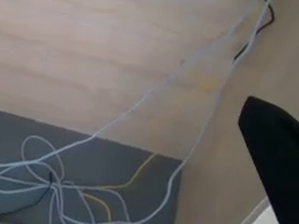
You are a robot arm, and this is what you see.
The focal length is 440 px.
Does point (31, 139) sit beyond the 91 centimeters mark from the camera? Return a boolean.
True
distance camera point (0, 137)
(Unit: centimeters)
125
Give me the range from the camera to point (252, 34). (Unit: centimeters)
101
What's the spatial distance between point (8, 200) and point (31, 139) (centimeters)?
21
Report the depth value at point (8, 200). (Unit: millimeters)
1143
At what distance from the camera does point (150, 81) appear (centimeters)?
118
